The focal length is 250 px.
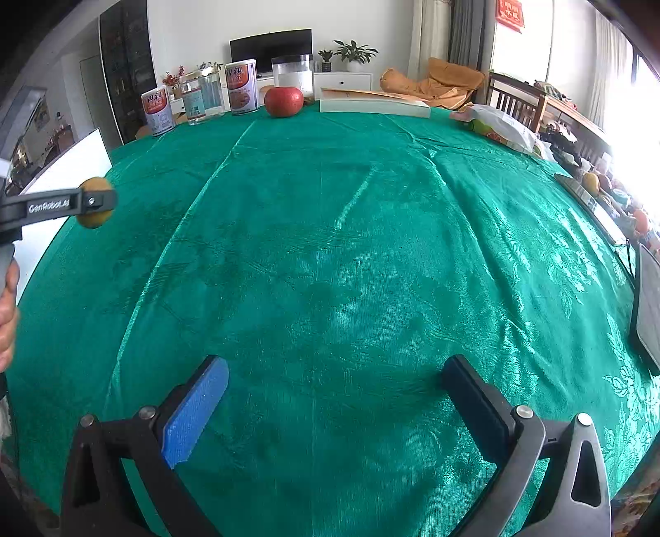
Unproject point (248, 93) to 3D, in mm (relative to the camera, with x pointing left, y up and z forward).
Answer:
(170, 380, 383)

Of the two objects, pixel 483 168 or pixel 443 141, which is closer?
pixel 483 168

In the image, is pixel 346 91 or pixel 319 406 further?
pixel 346 91

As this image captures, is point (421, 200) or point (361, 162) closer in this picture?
point (421, 200)

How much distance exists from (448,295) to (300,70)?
19.34 inches

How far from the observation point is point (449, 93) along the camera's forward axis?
1223mm

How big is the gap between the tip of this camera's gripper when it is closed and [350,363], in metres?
0.017

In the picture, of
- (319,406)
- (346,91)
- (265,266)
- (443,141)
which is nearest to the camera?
(319,406)

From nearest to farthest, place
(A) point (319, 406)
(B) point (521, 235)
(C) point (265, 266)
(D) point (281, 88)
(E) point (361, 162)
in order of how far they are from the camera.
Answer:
1. (A) point (319, 406)
2. (C) point (265, 266)
3. (B) point (521, 235)
4. (E) point (361, 162)
5. (D) point (281, 88)

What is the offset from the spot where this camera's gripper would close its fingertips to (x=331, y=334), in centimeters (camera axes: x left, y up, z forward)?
(0.2, 1.2, -0.6)

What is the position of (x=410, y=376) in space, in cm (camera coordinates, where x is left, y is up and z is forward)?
(-3.5, -4.3, 10.9)

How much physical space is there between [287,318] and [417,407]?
3.03 inches

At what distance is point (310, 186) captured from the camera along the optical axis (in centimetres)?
20.8

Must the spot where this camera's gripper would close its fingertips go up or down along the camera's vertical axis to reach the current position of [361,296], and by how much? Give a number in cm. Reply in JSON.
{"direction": "up", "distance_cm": 3.0}

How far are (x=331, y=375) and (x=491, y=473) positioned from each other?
0.093 metres

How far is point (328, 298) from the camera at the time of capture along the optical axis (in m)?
0.136

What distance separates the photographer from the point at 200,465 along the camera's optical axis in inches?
3.15

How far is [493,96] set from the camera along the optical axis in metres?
1.408

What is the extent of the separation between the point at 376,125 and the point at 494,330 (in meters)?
0.334

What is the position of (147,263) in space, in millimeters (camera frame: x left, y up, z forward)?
(142, 15, 155)

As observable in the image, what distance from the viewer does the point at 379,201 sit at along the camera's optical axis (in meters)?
0.193

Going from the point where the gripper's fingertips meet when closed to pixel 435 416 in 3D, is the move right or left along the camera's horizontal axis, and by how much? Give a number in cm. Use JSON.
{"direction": "right", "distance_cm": 4.4}

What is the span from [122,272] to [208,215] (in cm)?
8.8

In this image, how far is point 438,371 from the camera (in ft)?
0.358

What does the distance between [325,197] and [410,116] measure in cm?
33.6

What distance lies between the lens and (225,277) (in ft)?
0.478

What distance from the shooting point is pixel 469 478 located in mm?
75
